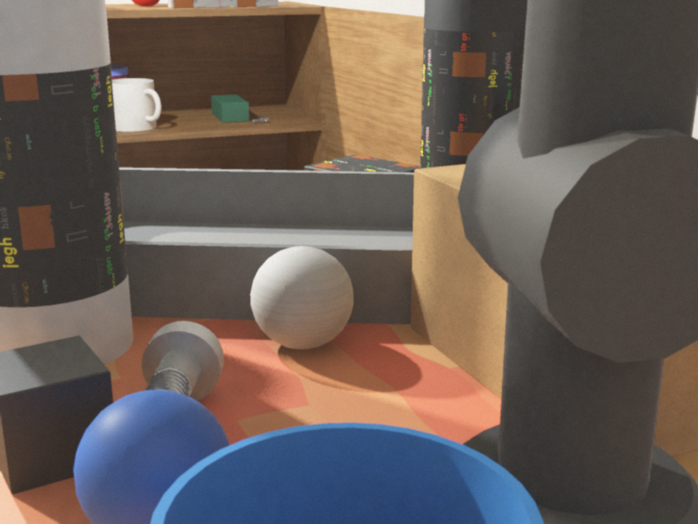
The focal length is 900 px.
more distant of the spot at pixel [368, 158] / the bolt near [183, 359]	the spot at pixel [368, 158]
the ball near [302, 298] z-depth	46.9 cm
estimated 3D distance, the ball near [302, 298] to the bolt near [183, 359]	7.6 cm
the spot at pixel [538, 233] range from camera	24.9 cm
measured depth of the spot at pixel [665, 402]	37.9 cm
